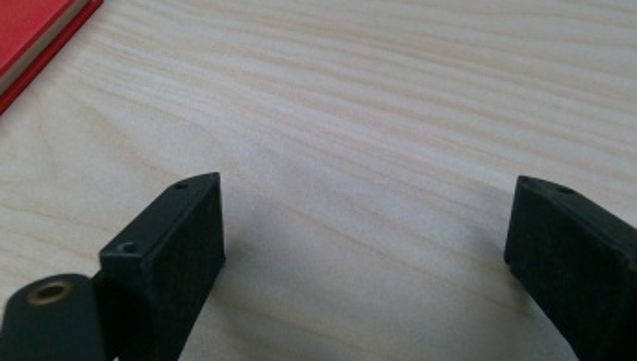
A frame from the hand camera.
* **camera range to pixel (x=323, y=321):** 9.7 cm.
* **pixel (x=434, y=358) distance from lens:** 9.2 cm.
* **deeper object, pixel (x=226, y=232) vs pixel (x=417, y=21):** Pixel (x=417, y=21).
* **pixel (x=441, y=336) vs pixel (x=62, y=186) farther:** Pixel (x=62, y=186).
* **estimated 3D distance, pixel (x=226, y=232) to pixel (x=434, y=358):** 5.9 cm.
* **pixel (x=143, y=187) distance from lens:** 11.5 cm.
